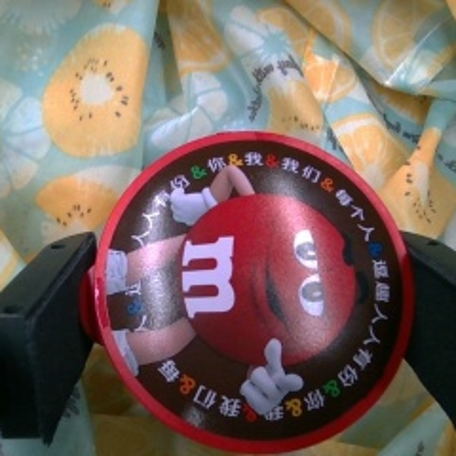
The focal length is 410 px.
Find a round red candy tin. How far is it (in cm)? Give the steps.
Pixel: (253, 276)
Opposite edges: (95, 292), (411, 292)
Apparent span = 411 - 95 = 316 px
Real span ≈ 6.3 cm
Distance from the camera = focal length × real span / apparent span = 410 × 6.3 / 316 = 8.2 cm
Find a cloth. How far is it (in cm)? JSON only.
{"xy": [14, 101], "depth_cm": 14.9}
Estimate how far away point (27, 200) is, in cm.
14.4
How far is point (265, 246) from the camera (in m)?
0.083
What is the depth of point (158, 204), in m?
0.085
